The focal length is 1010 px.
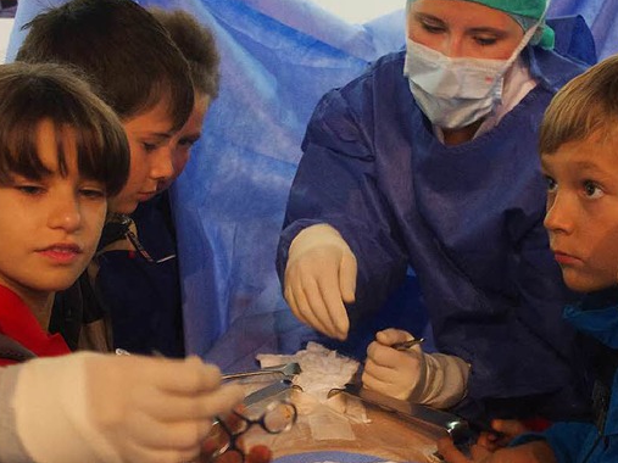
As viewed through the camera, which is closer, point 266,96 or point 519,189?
point 519,189

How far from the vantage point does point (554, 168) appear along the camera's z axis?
1.45 m

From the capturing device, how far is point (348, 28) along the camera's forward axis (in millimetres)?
2435

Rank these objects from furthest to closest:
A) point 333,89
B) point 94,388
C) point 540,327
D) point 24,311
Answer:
point 333,89, point 540,327, point 24,311, point 94,388

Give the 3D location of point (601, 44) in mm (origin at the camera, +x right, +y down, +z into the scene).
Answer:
(684, -437, 2353)

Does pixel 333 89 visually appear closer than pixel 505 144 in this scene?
No

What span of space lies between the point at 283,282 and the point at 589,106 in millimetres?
740

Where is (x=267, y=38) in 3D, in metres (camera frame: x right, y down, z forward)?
(-0.10, -0.46, 2.40)

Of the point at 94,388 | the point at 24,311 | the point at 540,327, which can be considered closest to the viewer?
the point at 94,388

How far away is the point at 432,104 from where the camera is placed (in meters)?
1.89

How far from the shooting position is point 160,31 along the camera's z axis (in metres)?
1.82

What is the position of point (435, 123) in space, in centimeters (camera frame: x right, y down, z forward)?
(24, -21, 194)

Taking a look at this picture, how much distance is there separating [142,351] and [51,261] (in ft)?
2.28

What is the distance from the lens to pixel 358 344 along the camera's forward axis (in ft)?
6.82

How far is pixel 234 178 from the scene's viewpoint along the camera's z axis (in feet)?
7.72

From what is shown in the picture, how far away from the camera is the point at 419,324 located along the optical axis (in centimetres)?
211

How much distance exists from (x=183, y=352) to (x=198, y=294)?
13cm

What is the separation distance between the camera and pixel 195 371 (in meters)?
0.78

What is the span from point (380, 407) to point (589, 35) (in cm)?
96

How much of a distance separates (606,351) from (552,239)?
232 mm

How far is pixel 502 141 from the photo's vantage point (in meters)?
1.88

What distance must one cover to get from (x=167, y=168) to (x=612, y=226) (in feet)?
2.62

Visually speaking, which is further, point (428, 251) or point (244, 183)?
point (244, 183)
